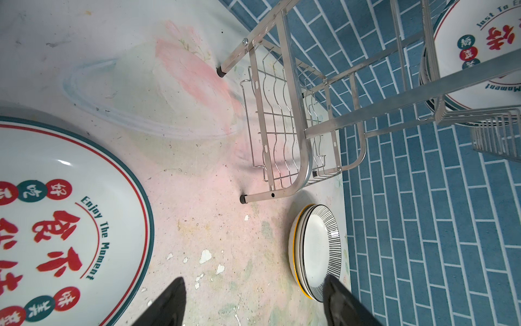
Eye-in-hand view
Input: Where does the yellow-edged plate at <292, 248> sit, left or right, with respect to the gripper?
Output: right
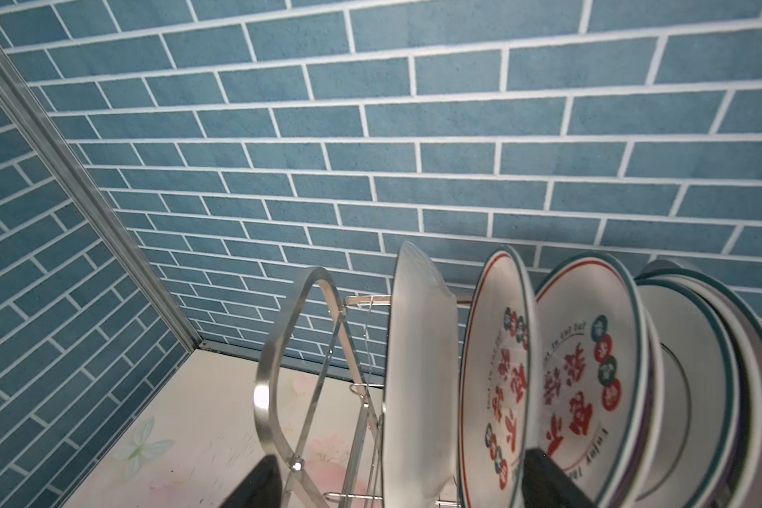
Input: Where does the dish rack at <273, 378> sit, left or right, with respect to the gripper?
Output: left
